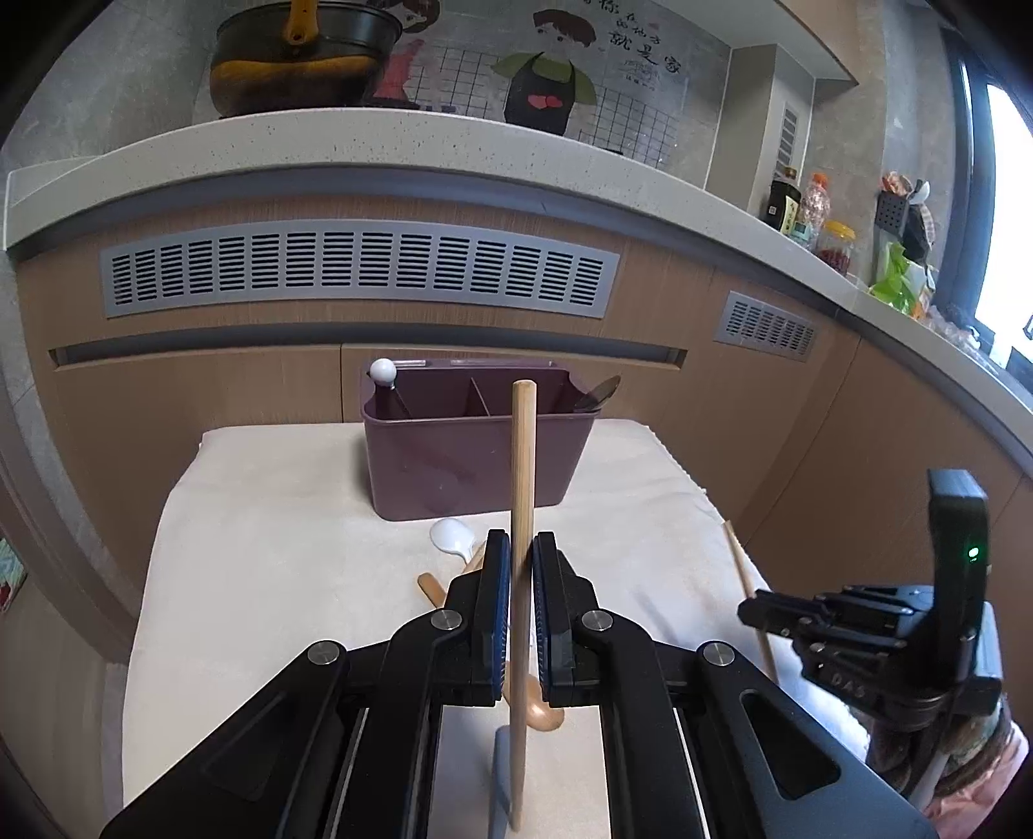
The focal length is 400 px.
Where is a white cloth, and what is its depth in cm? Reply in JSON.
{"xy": [259, 549], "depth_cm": 25.9}
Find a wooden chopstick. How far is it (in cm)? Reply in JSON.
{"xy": [520, 491], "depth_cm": 11.7}
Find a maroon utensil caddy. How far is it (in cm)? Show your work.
Location: (475, 446)
Edge pixels: (366, 442), (589, 432)
Span in pixels = √((589 - 366)² + (442 - 432)²) = 223 px
True span ≈ 17.7 cm
Depth = focal length · true span / span in pixels = 400 · 17.7 / 223 = 31.7 cm
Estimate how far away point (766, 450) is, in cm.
73.2
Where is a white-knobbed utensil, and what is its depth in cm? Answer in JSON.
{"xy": [383, 375], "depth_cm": 29.5}
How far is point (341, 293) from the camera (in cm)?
34.5
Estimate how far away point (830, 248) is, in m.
0.667
